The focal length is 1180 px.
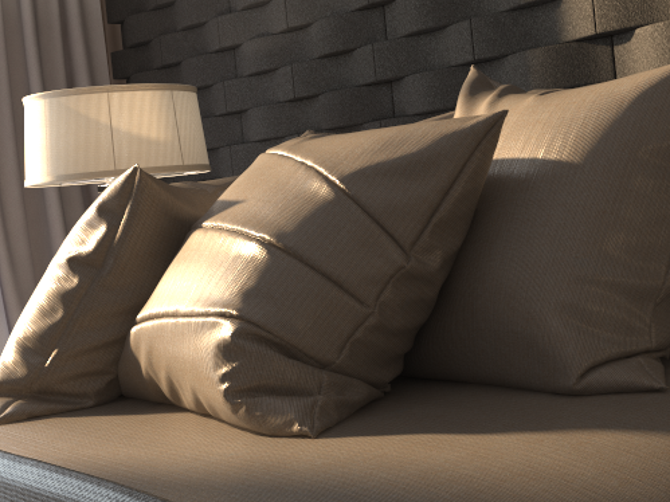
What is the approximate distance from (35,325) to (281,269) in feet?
1.79

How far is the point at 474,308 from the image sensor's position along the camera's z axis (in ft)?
5.48

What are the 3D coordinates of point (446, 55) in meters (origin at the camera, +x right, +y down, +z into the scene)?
(0.27, -0.47, 2.86)

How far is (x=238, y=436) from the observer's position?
1.58 metres

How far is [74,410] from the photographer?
199 centimetres

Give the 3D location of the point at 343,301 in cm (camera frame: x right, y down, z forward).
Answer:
(1, 7, 160)

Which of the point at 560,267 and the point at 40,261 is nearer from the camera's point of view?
the point at 560,267

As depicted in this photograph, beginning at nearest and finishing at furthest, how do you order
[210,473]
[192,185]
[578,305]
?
[210,473] → [578,305] → [192,185]

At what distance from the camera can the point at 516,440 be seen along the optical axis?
1.34m

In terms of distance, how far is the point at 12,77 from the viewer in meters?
4.33

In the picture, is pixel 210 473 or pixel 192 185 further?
pixel 192 185

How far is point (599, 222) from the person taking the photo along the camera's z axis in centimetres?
158

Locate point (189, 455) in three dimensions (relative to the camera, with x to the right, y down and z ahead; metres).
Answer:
(-0.17, 0.25, 1.50)

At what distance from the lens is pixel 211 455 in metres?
1.48

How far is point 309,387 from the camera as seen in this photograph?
61.9 inches

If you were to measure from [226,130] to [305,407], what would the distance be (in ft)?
7.78

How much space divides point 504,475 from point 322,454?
25 centimetres

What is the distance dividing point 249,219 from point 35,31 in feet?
9.21

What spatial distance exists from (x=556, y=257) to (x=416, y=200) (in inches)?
8.1

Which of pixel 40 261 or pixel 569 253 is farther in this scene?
pixel 40 261

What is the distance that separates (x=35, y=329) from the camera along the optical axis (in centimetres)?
198

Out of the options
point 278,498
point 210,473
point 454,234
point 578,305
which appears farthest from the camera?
point 454,234

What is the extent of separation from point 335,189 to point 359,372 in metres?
0.25
